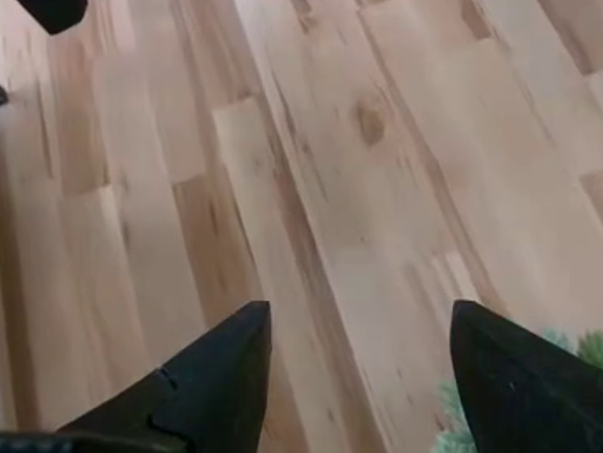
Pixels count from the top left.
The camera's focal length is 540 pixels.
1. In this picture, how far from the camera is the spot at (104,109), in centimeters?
43.9
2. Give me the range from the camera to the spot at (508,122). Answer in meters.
0.380
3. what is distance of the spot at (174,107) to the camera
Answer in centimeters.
42.9
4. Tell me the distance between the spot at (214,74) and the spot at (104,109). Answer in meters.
0.093
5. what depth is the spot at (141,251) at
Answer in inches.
15.4
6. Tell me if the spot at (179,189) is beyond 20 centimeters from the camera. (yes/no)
yes
